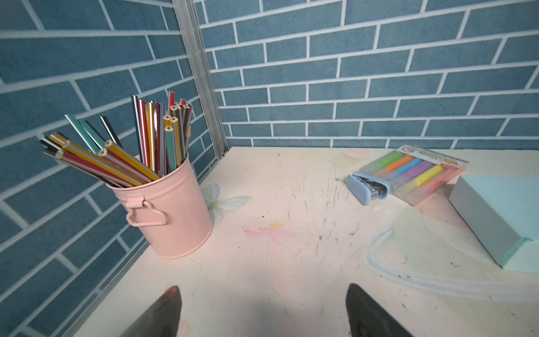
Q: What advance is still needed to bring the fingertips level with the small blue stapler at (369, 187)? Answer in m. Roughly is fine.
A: 0.20
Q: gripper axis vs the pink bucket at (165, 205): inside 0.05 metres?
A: no
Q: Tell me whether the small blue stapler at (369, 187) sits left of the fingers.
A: no
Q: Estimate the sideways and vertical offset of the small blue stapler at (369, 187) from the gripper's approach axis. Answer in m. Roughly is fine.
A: right 0.17, down 0.05
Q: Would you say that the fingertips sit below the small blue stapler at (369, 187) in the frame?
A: yes
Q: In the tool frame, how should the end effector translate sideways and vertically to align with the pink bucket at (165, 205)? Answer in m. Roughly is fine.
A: left 0.11, down 0.03
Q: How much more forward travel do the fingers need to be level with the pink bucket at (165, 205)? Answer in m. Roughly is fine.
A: 0.13
